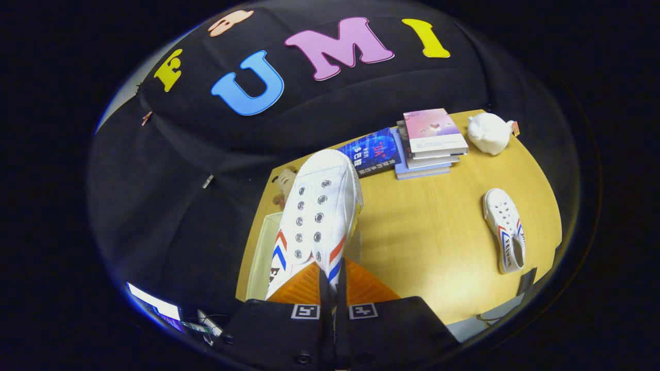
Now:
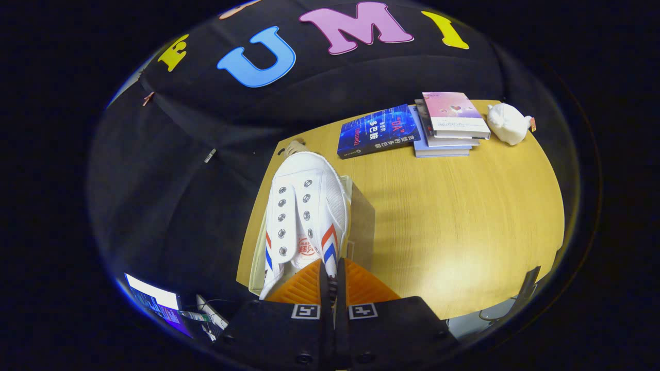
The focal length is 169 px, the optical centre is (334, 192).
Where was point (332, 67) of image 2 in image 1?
[318, 94]
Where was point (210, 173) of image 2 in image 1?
[208, 198]
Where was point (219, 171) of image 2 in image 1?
[216, 196]
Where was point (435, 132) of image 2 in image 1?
[414, 154]
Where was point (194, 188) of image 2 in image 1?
[193, 211]
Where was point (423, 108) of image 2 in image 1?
[403, 130]
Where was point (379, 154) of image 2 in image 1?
[363, 179]
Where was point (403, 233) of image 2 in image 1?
[387, 253]
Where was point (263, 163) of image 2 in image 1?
[258, 190]
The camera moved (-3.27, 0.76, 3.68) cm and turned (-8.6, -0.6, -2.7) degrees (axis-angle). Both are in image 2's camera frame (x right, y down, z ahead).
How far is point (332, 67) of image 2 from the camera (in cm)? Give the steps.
In image 1: (318, 94)
Lens distortion: too large to triangulate
Depth ~ 49.1 cm
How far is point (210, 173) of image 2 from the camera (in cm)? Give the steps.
In image 1: (208, 198)
Lens distortion: too large to triangulate
Depth ~ 85.4 cm
